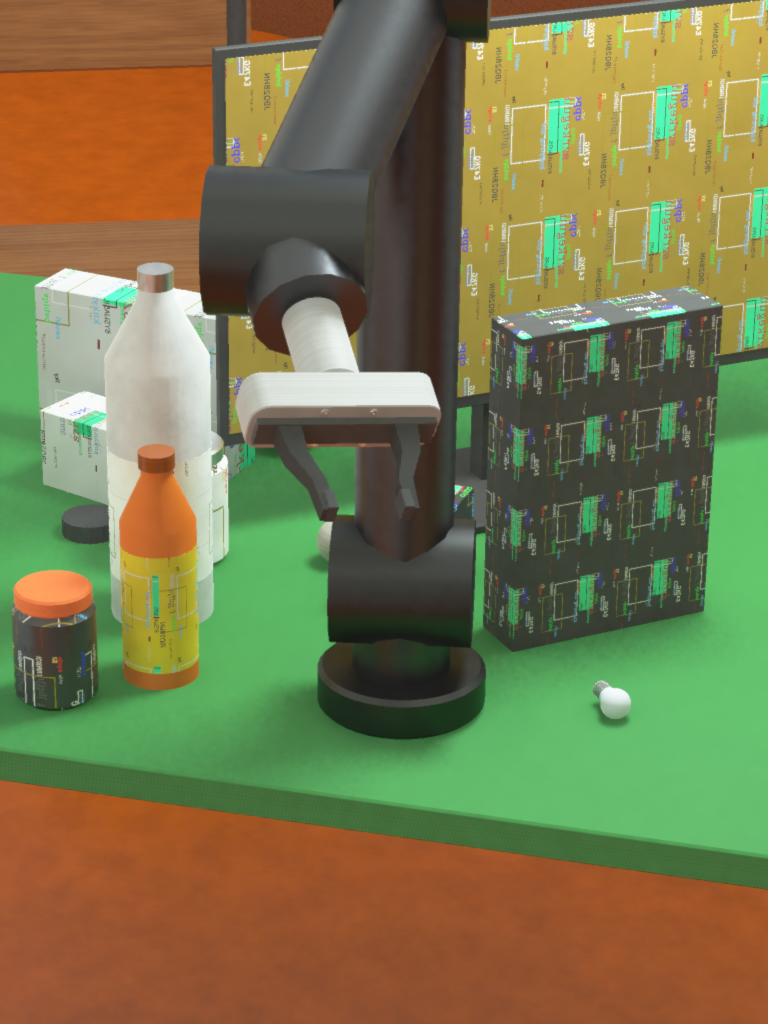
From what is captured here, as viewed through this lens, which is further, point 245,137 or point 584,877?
point 584,877

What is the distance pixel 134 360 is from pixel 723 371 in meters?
0.86

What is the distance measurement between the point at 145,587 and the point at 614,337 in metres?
0.43

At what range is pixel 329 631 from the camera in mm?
2312

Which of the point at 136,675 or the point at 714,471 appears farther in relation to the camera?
the point at 714,471

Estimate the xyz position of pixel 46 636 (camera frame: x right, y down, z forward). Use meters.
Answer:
(-0.268, 0.099, 2.329)

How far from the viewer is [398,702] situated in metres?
2.31

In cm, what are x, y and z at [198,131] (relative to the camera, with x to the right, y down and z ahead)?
(-39.2, -80.5, 619.8)

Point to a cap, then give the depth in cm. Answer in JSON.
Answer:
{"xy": [86, 524], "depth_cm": 265.4}

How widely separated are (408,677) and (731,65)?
72.0cm

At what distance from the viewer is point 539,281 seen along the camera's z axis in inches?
106.30

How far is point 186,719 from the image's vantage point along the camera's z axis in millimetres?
2352

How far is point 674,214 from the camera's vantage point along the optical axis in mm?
2734

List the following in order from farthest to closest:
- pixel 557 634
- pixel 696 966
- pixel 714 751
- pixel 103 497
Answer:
pixel 696 966 → pixel 103 497 → pixel 557 634 → pixel 714 751

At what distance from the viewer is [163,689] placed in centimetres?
239.8

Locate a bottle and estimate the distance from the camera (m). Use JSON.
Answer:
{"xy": [159, 577], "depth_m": 2.355}

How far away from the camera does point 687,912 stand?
3.40 meters

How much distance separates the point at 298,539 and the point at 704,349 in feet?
1.46

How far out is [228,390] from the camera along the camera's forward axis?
8.558ft
